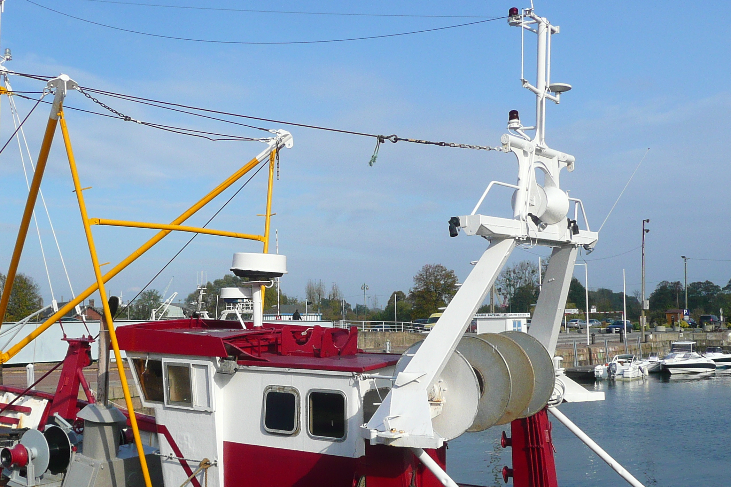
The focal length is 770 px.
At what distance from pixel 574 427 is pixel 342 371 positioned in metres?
3.60

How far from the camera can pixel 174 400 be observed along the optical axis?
9473 mm

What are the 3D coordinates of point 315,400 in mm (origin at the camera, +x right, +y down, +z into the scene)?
(-551, 1738, 8392)

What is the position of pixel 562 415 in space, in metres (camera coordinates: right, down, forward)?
(2.54, 2.22, 9.96)

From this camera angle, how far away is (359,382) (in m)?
8.09

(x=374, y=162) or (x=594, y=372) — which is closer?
(x=374, y=162)

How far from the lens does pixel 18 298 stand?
5748cm

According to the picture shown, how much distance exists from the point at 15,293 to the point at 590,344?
46733 millimetres

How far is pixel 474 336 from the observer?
330 inches

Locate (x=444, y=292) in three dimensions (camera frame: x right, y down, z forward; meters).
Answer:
(7.80, 4.96, 76.60)

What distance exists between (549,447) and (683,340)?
221 ft

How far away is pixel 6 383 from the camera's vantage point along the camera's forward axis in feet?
91.0

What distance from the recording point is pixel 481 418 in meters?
7.75

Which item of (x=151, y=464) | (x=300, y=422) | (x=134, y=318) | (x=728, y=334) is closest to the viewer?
(x=300, y=422)

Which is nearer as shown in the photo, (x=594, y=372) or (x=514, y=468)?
(x=514, y=468)

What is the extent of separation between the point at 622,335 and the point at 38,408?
2601 inches

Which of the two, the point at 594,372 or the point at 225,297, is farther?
the point at 594,372

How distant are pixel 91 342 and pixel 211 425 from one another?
6088 mm

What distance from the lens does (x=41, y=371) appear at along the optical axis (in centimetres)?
3451

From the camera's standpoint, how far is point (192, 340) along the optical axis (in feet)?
30.1

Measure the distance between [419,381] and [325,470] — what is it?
1.97 metres

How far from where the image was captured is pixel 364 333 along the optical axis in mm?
57506

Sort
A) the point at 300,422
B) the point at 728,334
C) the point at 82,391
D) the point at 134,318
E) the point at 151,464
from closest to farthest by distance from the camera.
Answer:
the point at 300,422, the point at 151,464, the point at 82,391, the point at 134,318, the point at 728,334
